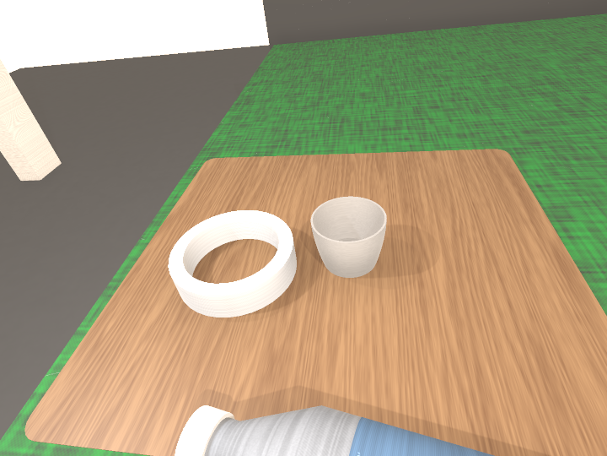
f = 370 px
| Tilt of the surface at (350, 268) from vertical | 12 degrees |
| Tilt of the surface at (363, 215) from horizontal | 83 degrees |
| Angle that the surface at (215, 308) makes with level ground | 90 degrees |
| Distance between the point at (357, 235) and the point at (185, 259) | 14 centimetres |
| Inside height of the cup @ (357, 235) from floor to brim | 4 centimetres |
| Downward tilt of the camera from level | 39 degrees |
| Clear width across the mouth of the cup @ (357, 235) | 5 centimetres |
